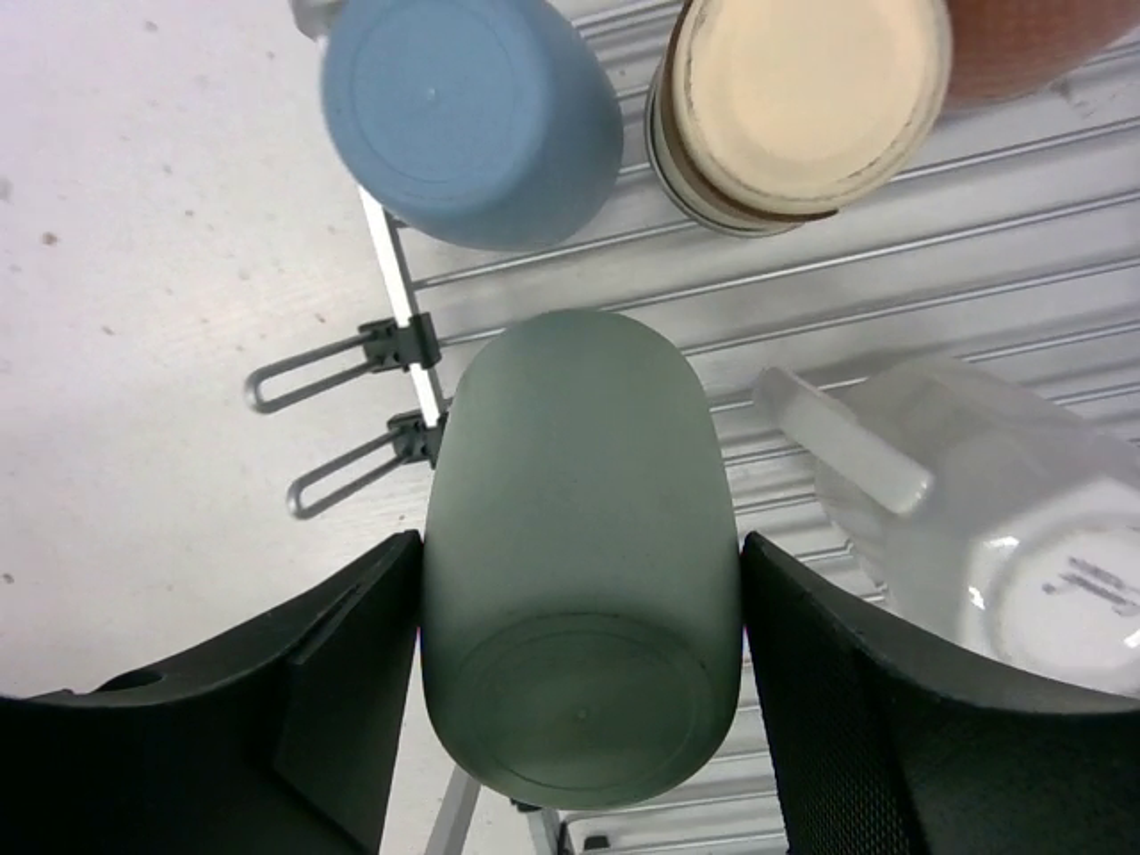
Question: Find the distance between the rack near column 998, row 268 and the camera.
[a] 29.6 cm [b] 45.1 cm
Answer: a

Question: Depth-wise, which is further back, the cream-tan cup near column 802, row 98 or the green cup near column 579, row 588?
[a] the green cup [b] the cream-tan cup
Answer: b

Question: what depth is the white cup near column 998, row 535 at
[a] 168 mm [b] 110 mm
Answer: a

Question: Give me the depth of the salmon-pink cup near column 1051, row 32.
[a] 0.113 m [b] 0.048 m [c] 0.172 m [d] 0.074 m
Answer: c

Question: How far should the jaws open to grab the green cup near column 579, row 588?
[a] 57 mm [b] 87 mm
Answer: a

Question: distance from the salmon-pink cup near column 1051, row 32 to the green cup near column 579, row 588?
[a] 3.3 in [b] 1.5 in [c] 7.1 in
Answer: c

